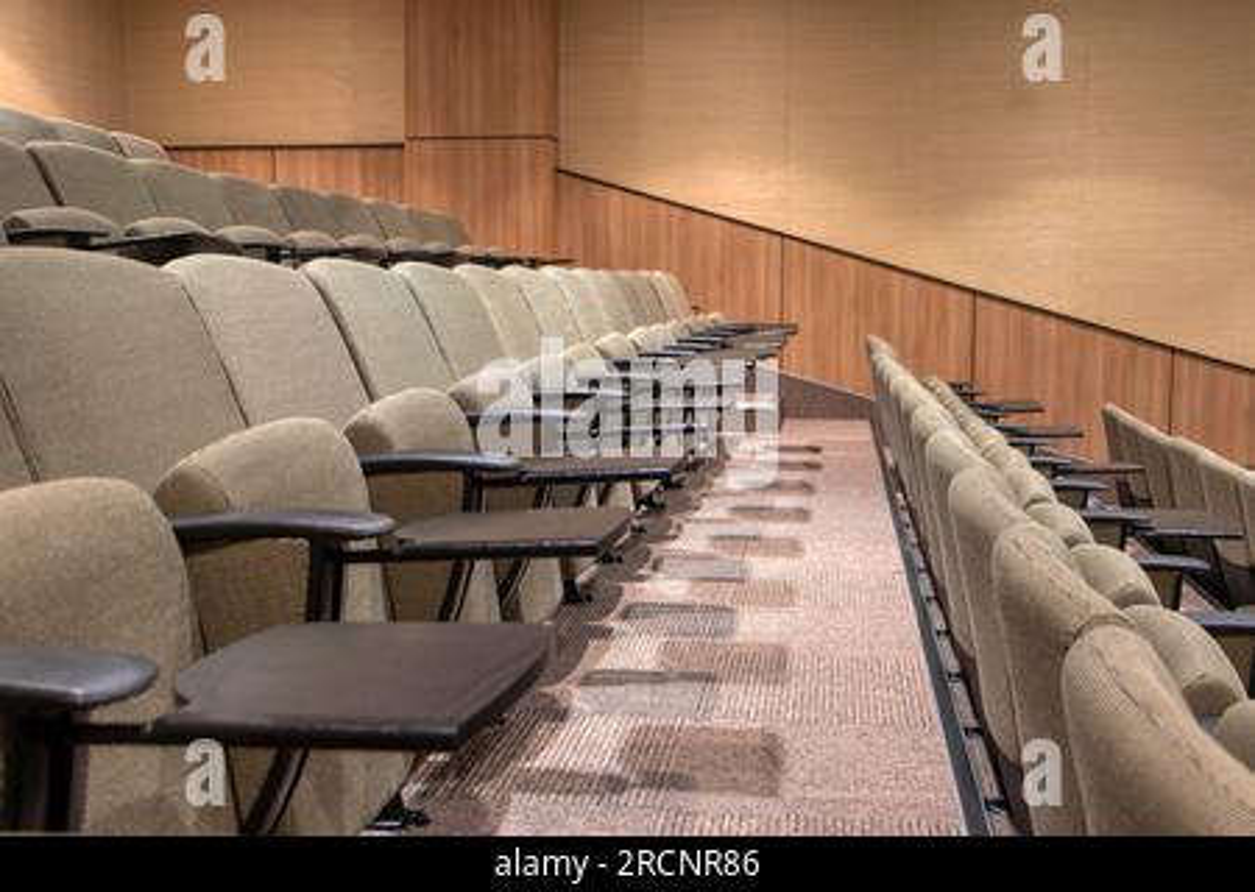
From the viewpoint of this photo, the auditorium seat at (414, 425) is 3.94 metres away.
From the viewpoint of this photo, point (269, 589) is 3.02 metres away.
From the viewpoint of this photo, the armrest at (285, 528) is 2.87 metres away.
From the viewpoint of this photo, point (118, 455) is 3.07 metres away.
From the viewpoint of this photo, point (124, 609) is 2.64 metres away.
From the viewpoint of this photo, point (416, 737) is 2.33 metres away.
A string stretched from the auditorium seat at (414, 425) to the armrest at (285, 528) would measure 1.08 metres.
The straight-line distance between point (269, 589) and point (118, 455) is 0.31 metres.
